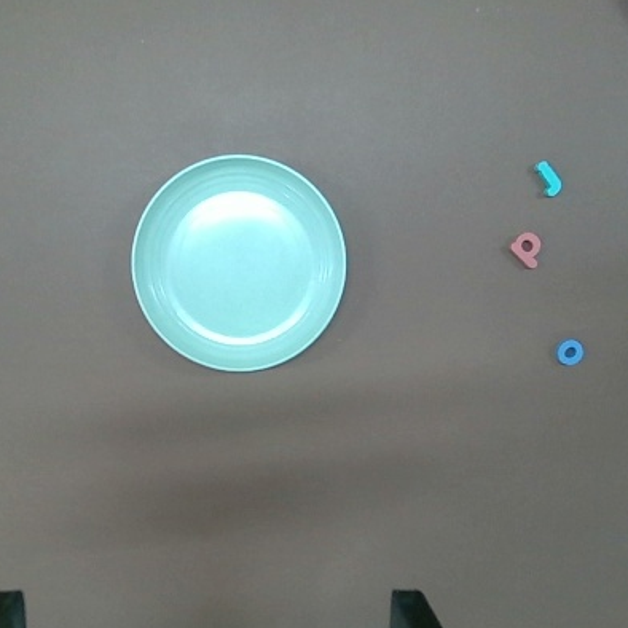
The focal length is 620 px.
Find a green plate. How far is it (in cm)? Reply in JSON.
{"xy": [238, 255], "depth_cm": 58.3}
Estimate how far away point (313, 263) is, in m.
0.580
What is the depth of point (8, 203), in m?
0.584
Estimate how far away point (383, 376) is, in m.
0.612
